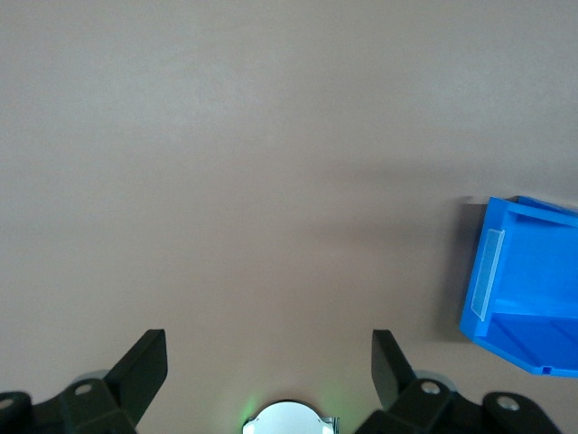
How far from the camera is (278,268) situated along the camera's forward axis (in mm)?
637

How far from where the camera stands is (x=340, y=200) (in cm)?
60.1

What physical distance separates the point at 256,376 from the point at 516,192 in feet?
1.934

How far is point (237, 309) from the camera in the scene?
661 millimetres

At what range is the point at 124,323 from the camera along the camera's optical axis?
0.677m

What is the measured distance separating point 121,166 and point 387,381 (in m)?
0.593

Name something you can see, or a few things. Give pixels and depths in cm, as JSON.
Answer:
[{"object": "bin", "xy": [519, 271], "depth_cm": 62.8}]

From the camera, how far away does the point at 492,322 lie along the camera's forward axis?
63.6cm

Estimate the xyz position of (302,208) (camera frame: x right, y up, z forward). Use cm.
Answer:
(1.9, 2.1, 60.7)

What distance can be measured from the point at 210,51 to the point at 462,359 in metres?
0.718

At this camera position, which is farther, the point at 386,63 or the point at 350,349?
the point at 350,349

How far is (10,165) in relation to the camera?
602 millimetres

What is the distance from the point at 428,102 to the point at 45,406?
591mm

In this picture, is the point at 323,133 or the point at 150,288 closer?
the point at 323,133

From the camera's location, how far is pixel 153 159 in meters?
0.592

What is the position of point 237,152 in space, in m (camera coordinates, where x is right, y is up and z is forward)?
(-0.090, 0.114, 0.585)

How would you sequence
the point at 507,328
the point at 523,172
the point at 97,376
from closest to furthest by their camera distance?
the point at 523,172, the point at 507,328, the point at 97,376

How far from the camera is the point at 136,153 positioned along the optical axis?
1.936ft
